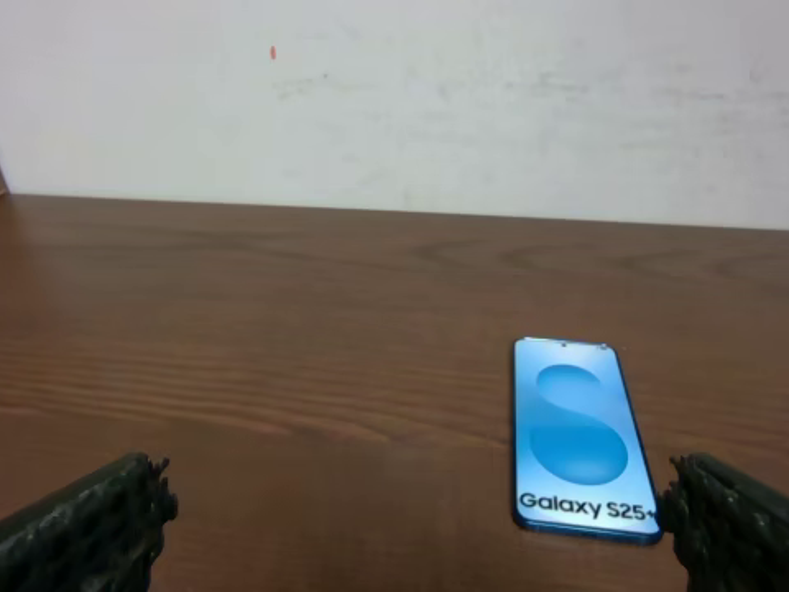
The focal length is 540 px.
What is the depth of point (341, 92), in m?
0.558
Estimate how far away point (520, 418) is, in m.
0.325
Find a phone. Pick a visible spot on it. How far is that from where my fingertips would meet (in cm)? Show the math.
Where the fingertips would meet: pixel (405, 485), depth ≈ 9.5 cm
Phone: pixel (584, 494), depth ≈ 27.9 cm
Ahead = object depth - fingertip depth = 27.9 - 9.5 = 18.4 cm
Right of the fingertips ≈ 9.1 cm
Down from the fingertips ≈ 7.0 cm
Total distance = √(ahead² + right² + down²) = √(18.4² + 9.1² + 7.0²) = 21.7 cm
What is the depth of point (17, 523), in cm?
6.7
